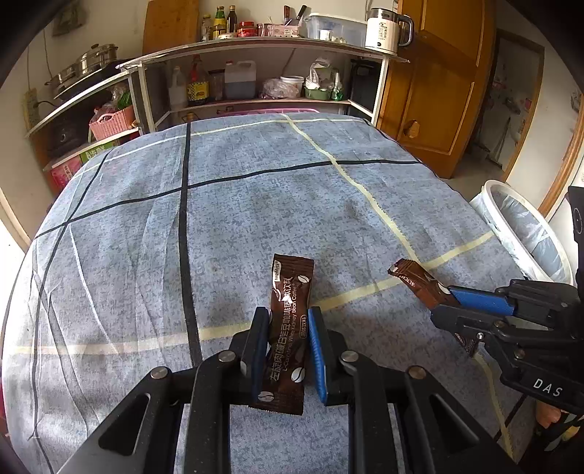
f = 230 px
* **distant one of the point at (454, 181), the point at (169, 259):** the point at (454, 181)
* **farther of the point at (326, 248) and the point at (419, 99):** the point at (419, 99)
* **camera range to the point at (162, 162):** 0.24m
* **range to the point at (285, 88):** 0.91m
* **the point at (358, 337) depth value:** 0.12m
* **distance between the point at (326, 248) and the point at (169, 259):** 0.12m
